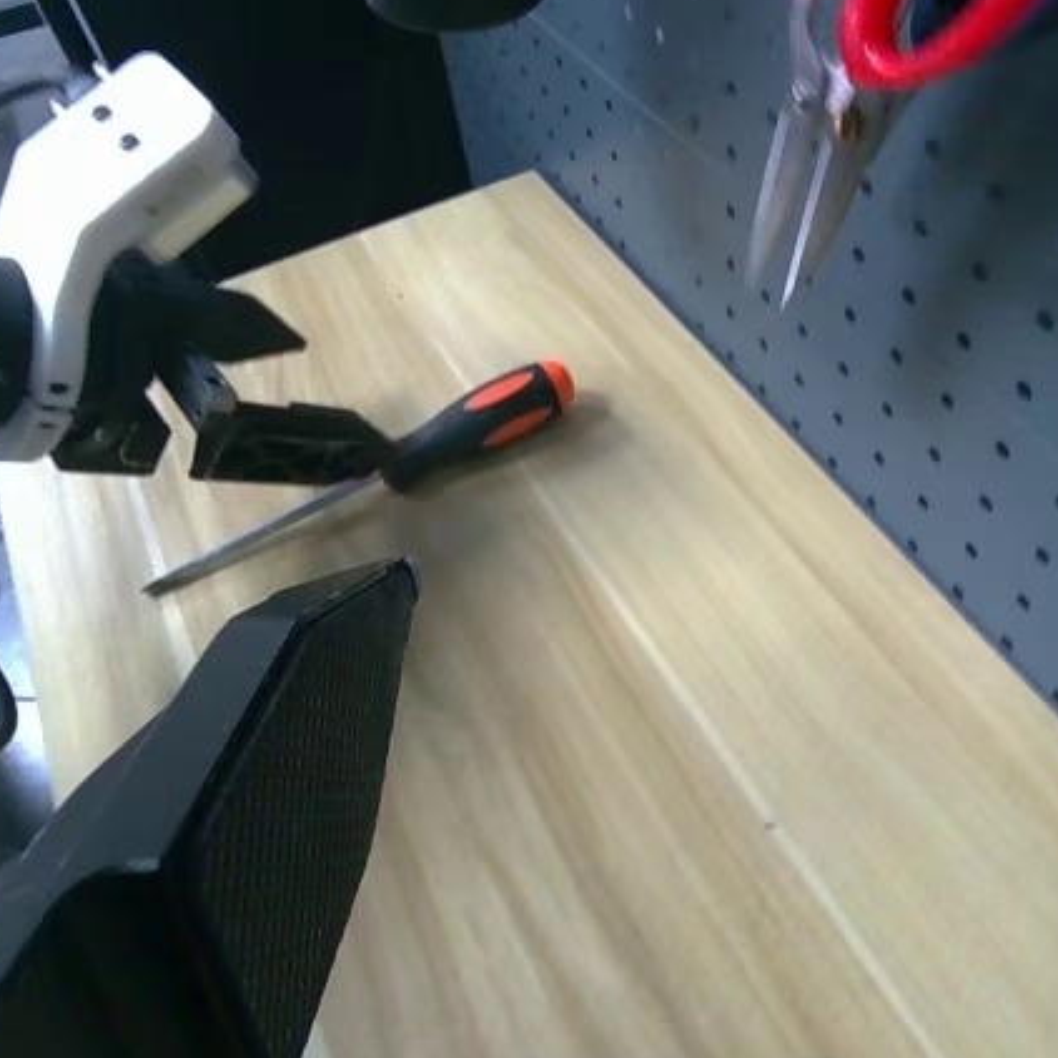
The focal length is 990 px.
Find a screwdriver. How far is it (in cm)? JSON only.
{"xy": [525, 399], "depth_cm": 39.7}
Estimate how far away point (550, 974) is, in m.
0.28
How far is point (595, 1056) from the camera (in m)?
0.26
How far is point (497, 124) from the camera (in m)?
0.57
